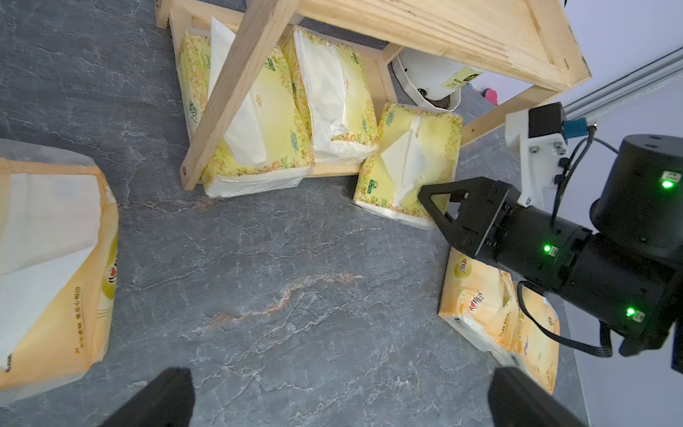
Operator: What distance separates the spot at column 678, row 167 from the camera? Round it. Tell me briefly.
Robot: Roughly 7 inches from the viewpoint.
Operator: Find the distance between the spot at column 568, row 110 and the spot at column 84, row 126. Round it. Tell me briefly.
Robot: Close to 38 inches.
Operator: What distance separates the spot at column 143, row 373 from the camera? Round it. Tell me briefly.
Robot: 9 inches, roughly.
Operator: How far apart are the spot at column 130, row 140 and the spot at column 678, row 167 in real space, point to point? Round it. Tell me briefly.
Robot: ~15 inches
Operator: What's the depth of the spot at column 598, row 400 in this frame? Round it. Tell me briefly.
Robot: I'd say 25 inches.
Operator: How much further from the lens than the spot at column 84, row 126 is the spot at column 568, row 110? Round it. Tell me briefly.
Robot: 21 inches.
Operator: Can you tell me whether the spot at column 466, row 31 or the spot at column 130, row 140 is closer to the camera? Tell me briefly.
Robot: That would be the spot at column 466, row 31.
